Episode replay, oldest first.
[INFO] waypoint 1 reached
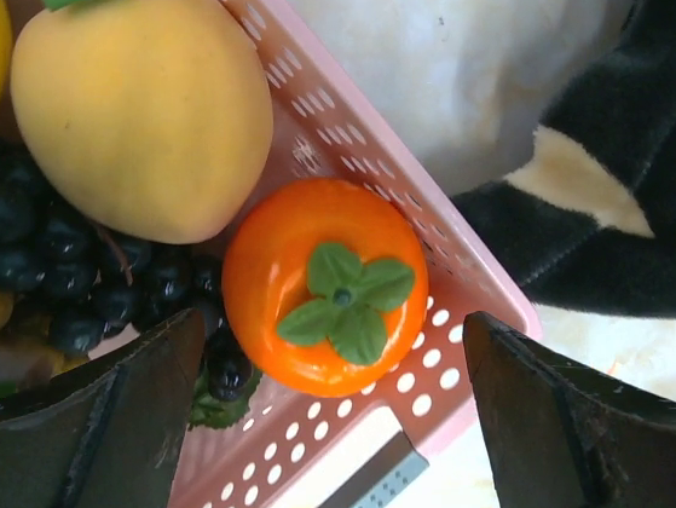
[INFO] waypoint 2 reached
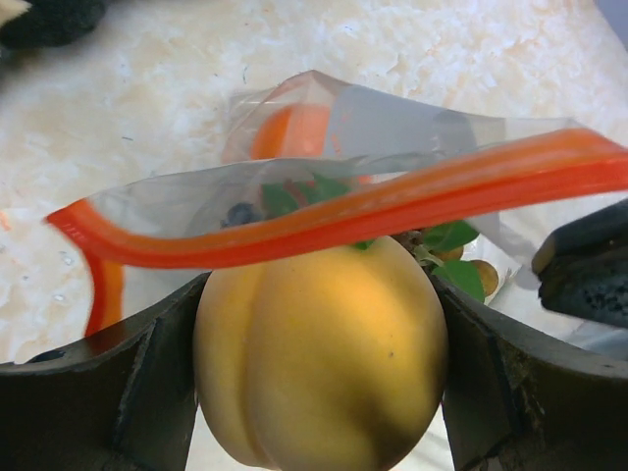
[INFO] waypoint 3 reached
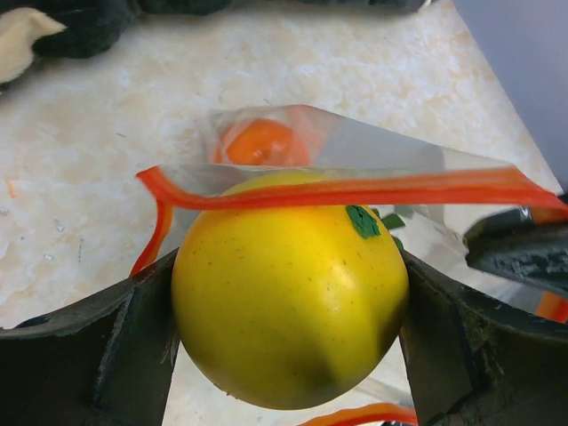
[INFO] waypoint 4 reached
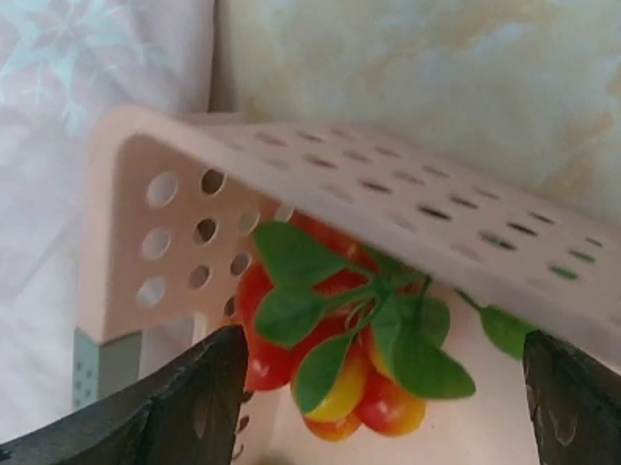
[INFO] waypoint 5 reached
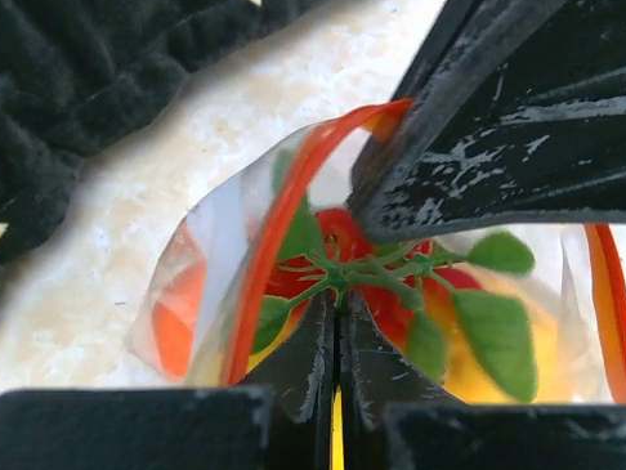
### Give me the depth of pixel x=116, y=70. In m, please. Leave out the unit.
0.344

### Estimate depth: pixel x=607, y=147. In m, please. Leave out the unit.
0.078

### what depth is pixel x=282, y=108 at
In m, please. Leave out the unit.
0.426

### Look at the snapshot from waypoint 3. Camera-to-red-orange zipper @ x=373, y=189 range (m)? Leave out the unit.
0.099

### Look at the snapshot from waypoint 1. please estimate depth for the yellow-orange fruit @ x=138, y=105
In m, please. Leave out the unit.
0.124

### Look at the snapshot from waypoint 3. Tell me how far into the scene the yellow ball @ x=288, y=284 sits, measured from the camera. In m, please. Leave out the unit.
0.088

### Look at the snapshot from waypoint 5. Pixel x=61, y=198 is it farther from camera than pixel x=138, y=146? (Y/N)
N.

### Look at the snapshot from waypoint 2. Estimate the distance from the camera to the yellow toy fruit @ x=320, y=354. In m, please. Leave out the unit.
0.090

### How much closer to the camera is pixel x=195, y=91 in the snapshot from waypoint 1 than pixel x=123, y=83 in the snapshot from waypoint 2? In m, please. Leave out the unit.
0.148

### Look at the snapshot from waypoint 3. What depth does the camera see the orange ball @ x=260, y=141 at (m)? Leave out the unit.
0.340

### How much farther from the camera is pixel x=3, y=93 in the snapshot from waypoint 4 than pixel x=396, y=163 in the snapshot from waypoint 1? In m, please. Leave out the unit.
0.063

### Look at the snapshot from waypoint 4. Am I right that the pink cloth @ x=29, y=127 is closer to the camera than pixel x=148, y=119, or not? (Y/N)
N.

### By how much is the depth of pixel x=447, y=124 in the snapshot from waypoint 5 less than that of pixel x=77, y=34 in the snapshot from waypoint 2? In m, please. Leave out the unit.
0.157

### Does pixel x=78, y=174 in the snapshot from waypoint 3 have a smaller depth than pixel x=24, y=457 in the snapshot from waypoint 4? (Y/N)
N.

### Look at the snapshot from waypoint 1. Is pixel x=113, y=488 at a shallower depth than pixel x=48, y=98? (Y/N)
Y.

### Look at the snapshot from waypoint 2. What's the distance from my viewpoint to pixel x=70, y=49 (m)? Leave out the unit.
0.268

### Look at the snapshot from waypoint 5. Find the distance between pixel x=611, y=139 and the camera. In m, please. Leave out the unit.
0.076

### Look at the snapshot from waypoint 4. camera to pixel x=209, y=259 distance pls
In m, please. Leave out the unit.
0.173

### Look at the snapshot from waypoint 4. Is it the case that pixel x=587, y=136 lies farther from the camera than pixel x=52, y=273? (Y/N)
N.

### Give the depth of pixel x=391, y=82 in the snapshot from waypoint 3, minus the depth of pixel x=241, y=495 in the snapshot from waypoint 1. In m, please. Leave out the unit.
0.221

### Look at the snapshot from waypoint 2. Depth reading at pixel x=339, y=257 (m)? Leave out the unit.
0.100

